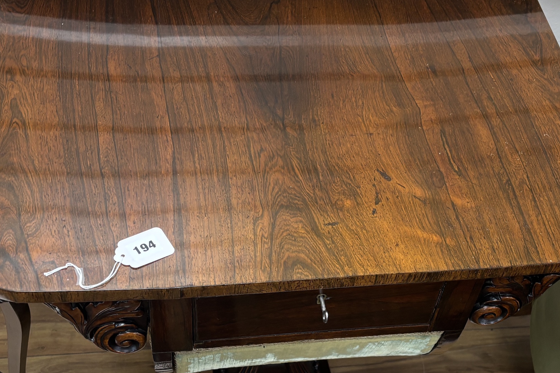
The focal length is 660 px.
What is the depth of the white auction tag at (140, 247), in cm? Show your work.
Opposite edges: (114, 260), (168, 239)
Actual span ≈ 5.4 cm
Span in the image = √((168 − 114)² + (260 − 239)²) = 58 px
Depth = focal length × actual span ÷ span in the image = 660 × 5.4 ÷ 58 = 61.4 cm
